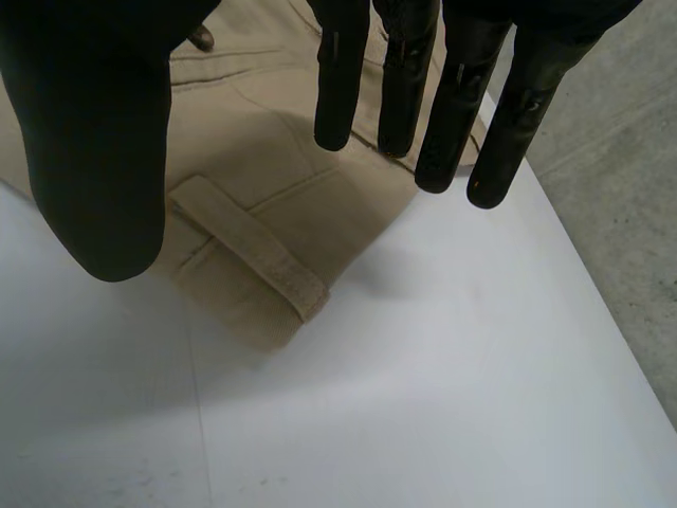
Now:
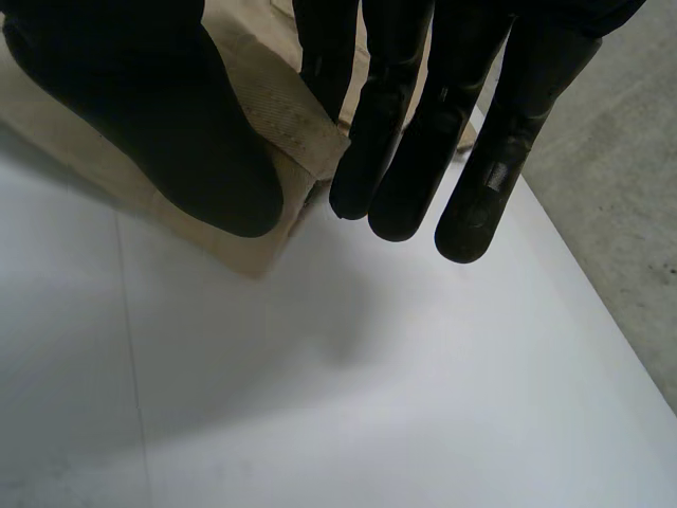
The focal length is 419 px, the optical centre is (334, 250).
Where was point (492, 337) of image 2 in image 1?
[499, 352]
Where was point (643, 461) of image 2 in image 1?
[635, 472]
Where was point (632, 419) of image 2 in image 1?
[628, 431]
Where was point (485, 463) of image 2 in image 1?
[485, 470]
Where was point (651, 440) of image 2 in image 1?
[645, 452]
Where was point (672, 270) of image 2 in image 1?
out of view
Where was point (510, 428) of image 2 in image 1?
[510, 439]
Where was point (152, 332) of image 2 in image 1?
[208, 353]
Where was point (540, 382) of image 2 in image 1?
[541, 395]
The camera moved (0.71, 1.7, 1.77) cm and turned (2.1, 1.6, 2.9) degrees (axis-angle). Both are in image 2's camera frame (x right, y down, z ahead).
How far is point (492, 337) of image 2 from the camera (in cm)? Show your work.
In image 1: (499, 352)
Lens distortion: small
Without the rotation = (499, 352) rotated by (-2.1, -1.6, -2.9) degrees = (492, 359)
Disparity in y = 359 - 337 = 22 px
Pixels from centre = 359 - 250 = 109 px
Depth = (focal length * move down - pixels from centre * move ahead) / disparity = (419 * 1.7 - 109 * 1.77) / 22 = (712.3 - 192.93) / 22 = 519.37 / 22 = 23.6 cm
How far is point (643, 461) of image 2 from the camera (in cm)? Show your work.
In image 1: (635, 472)
Lens distortion: small
Without the rotation = (635, 472) rotated by (-2.1, -1.6, -2.9) degrees = (634, 472)
Disparity in y = 472 - 461 = 11 px
Pixels from centre = 472 - 250 = 222 px
Depth = (focal length * move down - pixels from centre * move ahead) / disparity = (419 * 1.7 - 222 * 1.77) / 11 = (712.3 - 392.94) / 11 = 319.36 / 11 = 29.0 cm
